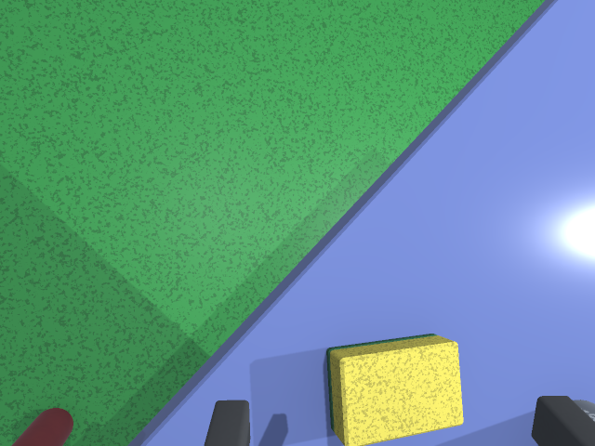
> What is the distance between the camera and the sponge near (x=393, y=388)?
~252 mm.
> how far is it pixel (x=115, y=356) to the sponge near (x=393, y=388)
~965 mm.
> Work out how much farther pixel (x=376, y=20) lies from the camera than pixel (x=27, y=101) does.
~274 mm.
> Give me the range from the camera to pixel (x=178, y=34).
~1102 mm.
